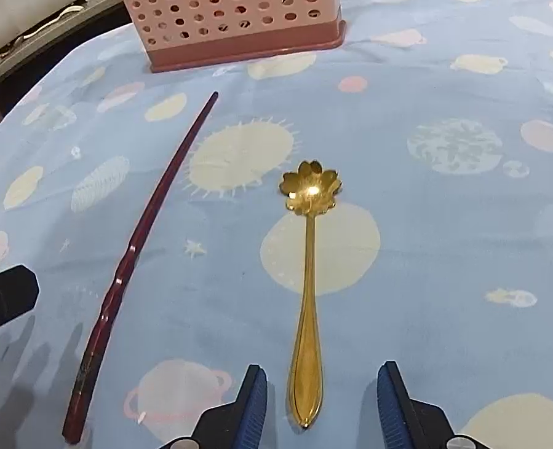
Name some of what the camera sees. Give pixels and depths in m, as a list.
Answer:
- gold spoon [304, 300]: 0.148 m
- dark red chopstick [127, 261]: 0.180 m
- blue planet-print cloth [535, 250]: 0.132 m

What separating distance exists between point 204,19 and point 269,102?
0.12m

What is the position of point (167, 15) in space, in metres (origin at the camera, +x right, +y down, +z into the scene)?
(-0.100, -0.187, 0.292)

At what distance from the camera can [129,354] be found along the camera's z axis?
5.82 inches

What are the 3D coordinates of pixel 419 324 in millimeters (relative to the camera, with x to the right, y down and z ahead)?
(52, 35, 128)

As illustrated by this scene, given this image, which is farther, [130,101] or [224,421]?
[130,101]

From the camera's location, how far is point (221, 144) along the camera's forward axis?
230 millimetres

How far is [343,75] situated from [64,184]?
0.21 meters

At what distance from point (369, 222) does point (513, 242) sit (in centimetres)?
6.4

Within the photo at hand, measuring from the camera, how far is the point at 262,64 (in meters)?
0.29

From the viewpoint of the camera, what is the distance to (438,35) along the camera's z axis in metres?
0.27

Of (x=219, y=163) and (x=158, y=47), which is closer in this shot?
(x=219, y=163)

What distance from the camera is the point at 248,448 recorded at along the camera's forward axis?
0.09 meters

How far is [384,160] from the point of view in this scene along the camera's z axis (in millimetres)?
189

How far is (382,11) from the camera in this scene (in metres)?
0.33

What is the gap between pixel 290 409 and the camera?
0.12 m

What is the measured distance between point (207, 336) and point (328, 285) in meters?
0.05
